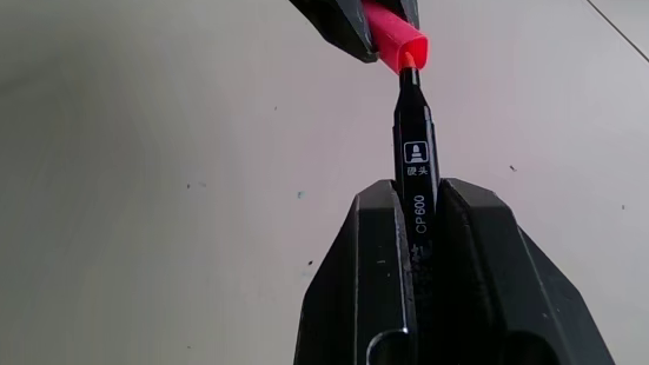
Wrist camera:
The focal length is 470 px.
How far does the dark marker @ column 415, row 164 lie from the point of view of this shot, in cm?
9.6 centimeters
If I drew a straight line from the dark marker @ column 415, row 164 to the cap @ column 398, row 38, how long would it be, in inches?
1.3 inches
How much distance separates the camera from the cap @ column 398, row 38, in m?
0.111 meters
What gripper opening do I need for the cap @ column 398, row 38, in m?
0.011 meters
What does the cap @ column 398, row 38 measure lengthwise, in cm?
1.8 centimeters
